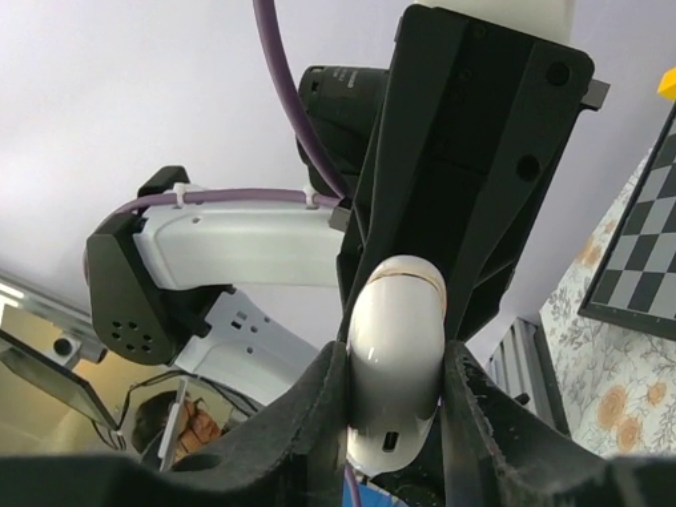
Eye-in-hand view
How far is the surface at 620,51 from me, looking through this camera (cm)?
The camera is 62.0 centimeters from the surface at 620,51.
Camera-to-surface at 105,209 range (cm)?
I'd estimate 82.1 centimeters.
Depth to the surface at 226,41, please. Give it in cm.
I'd say 70.3 centimeters.
